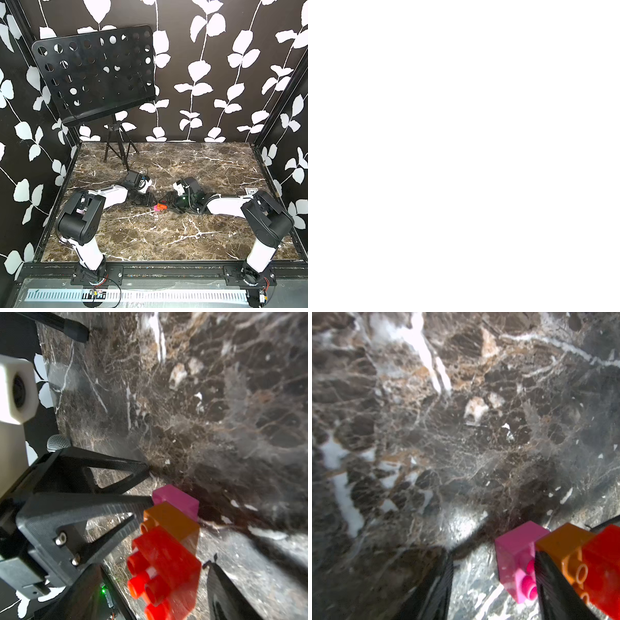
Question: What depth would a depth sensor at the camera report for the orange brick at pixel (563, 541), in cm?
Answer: About 9.1 centimeters.

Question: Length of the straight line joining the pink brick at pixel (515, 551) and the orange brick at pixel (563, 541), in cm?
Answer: About 2.7 centimeters.

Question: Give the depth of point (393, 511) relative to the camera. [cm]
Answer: About 8.8 centimeters.

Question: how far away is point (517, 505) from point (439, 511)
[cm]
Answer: About 5.3 centimeters.

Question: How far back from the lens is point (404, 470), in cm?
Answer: About 8.8 centimeters.

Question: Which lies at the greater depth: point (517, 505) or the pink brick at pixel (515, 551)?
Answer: Point (517, 505).

